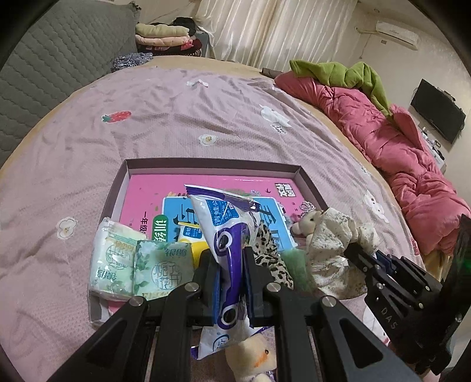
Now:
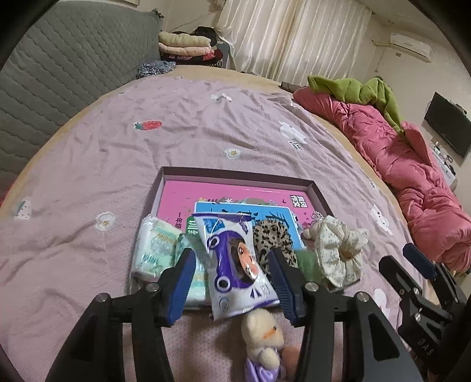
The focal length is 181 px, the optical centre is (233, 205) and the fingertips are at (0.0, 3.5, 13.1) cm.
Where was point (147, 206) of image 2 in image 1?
[106, 207]
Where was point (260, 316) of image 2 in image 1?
[251, 342]
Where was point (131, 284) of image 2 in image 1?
[90, 303]
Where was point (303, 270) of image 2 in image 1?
[292, 274]
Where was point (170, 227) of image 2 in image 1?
[131, 232]
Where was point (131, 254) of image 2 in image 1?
[90, 267]
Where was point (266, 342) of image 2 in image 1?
[258, 369]
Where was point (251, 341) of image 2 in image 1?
[240, 369]
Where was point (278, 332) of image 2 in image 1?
[271, 355]
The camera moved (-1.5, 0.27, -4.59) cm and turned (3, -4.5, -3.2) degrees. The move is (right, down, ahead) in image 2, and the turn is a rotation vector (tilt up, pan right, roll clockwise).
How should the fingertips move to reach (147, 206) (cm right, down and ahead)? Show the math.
In image 1: (106, 207)
Lens distortion: too large to triangulate
Estimated depth ~ 23.8 cm
Right of the camera ~ -12.3 cm
Down from the camera ~ 0.1 cm
From the fingertips = (right, down, depth) - fingertips = (-12.3, 0.1, 23.8) - (0.0, 3.5, 13.1) = (-12.3, -3.4, 10.7) cm
Between the fingers? no
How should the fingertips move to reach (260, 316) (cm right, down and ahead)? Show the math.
In image 1: (251, 342)
Lens distortion: too large to triangulate
Estimated depth ~ 14.6 cm
Right of the camera ~ 2.5 cm
Down from the camera ~ 10.5 cm
From the fingertips = (right, down, depth) - fingertips = (2.5, 10.5, 14.6) - (0.0, 3.5, 13.1) = (2.5, 7.0, 1.5) cm
Between the fingers? no
